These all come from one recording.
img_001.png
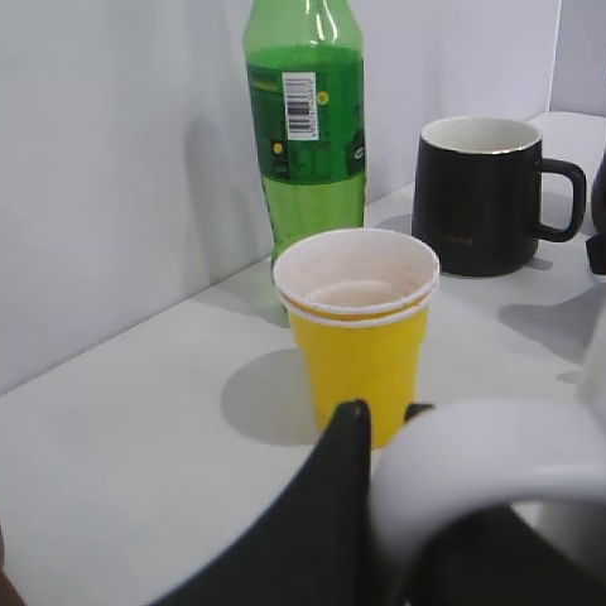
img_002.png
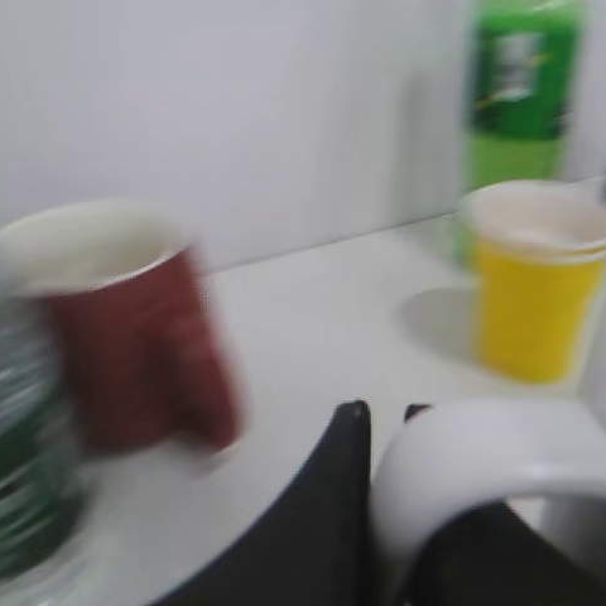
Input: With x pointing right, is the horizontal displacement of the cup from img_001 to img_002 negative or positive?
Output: negative
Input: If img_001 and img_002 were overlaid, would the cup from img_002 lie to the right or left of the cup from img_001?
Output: left
